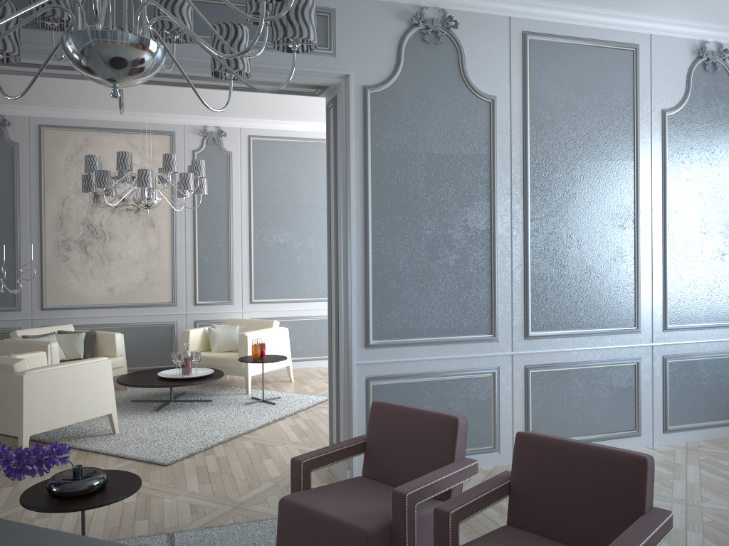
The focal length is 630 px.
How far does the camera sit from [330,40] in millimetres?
3387

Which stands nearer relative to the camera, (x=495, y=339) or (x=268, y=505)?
(x=268, y=505)

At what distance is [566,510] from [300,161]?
5.55 m

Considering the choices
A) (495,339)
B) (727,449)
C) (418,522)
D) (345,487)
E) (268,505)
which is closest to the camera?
(418,522)

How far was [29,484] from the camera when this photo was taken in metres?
3.49

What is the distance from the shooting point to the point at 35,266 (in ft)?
20.5

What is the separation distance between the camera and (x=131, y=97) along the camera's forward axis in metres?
5.84

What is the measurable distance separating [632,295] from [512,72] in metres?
1.60

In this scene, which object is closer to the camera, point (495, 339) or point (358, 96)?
point (358, 96)

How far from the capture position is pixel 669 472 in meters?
3.59

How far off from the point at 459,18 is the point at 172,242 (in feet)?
13.5

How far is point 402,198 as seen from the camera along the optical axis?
139 inches

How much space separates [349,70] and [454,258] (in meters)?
1.20

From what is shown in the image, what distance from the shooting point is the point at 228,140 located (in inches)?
268

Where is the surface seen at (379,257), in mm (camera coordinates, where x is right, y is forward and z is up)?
(81, 3493, 28)

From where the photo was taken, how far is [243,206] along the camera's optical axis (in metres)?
6.87

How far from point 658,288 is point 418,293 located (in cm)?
168

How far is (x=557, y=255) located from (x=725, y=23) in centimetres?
194

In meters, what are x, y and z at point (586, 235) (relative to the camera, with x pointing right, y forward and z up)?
(1.37, 3.91, 0.16)

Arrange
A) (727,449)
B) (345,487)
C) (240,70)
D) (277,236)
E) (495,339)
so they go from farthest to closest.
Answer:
(277,236), (727,449), (495,339), (345,487), (240,70)

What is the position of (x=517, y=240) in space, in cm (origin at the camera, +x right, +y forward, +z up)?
(91, 376, 13)

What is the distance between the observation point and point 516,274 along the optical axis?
148 inches

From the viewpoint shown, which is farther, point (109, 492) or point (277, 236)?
point (277, 236)
